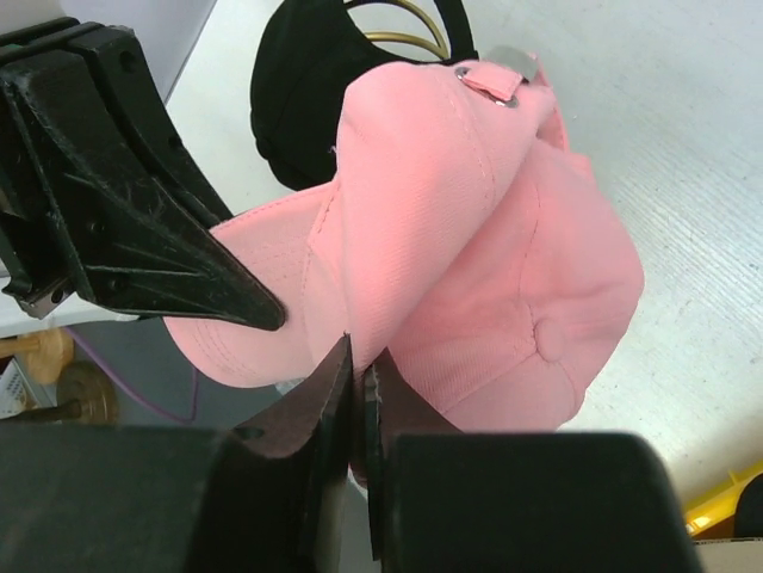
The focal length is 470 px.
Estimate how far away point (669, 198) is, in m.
0.40
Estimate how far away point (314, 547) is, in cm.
6.8
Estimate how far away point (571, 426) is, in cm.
45.1
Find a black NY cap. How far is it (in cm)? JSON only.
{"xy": [314, 53], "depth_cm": 27.1}
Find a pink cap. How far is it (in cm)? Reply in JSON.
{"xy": [461, 244], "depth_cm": 13.0}
